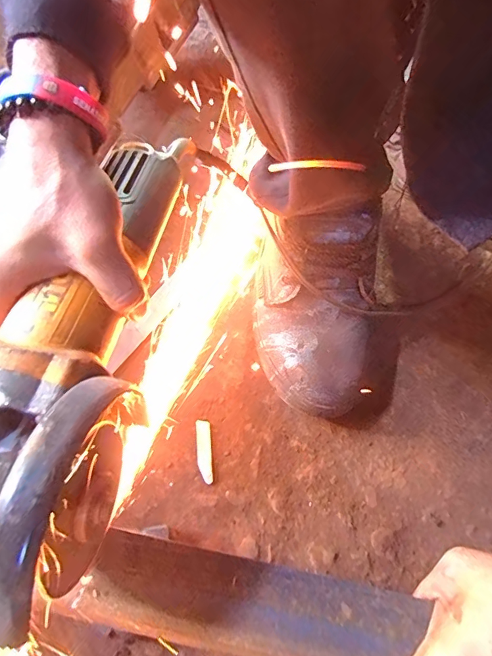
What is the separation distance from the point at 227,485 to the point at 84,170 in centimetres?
27.1

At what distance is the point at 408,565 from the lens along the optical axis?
348 millimetres

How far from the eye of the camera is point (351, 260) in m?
0.37

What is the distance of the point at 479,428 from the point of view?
0.41m

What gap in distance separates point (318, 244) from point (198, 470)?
22.2 centimetres

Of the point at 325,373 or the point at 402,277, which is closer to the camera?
the point at 325,373

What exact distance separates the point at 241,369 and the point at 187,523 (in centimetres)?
14.3

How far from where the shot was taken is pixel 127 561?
21.5 cm

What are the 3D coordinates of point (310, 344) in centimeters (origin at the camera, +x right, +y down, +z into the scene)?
(5.7, 1.4, 37.8)

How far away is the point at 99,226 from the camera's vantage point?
0.22 meters

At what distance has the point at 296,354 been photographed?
37.9 centimetres

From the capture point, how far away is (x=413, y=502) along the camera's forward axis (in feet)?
1.22

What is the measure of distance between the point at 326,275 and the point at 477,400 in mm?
198

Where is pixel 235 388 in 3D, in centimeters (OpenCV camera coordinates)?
(-1.0, 5.7, 40.8)

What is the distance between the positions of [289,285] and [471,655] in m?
0.28

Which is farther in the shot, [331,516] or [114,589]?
[331,516]

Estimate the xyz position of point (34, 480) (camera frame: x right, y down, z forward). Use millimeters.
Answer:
(-72, 52, 146)

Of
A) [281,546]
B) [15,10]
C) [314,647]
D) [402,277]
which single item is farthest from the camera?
[402,277]

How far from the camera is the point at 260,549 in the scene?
13.74 inches

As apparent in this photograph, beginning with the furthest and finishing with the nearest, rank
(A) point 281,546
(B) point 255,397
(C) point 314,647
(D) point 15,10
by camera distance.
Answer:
(B) point 255,397 > (A) point 281,546 > (D) point 15,10 > (C) point 314,647

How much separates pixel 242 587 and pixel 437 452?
0.836 feet

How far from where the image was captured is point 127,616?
0.20 metres
